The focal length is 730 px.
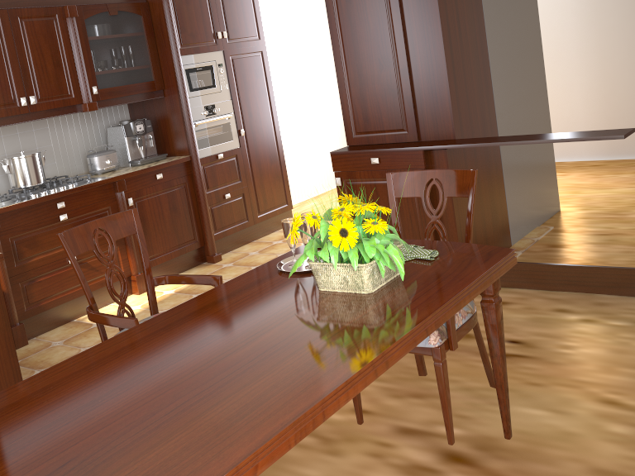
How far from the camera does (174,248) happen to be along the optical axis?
5.22 meters

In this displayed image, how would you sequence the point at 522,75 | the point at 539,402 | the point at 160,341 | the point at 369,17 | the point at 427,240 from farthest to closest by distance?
the point at 522,75 > the point at 369,17 > the point at 539,402 > the point at 427,240 > the point at 160,341

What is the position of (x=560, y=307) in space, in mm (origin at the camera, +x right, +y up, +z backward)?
(1182, -333, -3621)

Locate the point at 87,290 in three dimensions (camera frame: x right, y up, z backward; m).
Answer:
(-0.76, -0.17, -2.42)

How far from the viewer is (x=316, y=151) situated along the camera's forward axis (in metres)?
7.40

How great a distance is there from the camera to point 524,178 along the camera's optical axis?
4.83 metres

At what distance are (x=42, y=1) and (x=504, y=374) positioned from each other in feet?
12.2

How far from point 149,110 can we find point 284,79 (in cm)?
193

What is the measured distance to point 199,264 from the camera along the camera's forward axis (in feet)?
17.8

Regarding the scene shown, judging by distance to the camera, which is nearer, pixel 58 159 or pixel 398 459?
pixel 398 459

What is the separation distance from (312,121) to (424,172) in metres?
4.98

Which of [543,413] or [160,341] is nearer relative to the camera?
[160,341]

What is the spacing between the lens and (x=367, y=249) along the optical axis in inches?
73.3

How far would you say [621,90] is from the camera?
661cm

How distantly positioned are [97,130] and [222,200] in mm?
1055

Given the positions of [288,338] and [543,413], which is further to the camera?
[543,413]

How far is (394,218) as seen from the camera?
2.51 m

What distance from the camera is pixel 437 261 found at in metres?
2.07

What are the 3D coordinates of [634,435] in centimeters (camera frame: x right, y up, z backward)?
(104, -64, -248)

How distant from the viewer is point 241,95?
5687 millimetres

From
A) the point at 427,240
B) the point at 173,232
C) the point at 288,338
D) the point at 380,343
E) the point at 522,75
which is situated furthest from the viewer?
the point at 173,232

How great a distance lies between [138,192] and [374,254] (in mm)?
3381

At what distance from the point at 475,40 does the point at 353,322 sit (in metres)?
2.98
